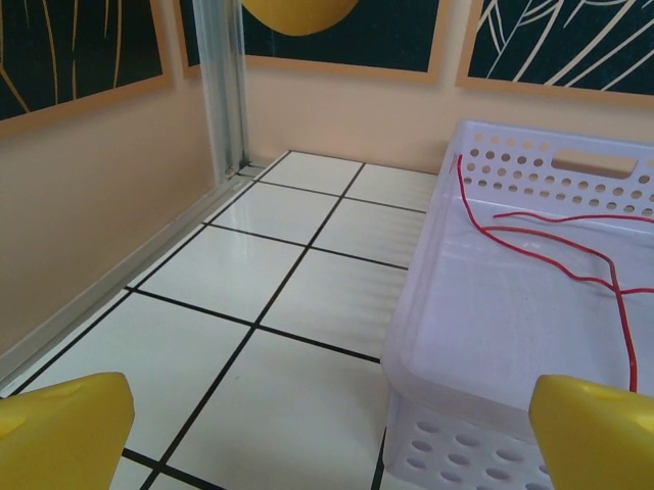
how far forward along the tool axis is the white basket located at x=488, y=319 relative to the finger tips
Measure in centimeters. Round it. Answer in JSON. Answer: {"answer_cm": 16}
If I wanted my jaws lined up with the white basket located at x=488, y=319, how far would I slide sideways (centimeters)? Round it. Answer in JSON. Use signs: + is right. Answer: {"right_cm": 11}
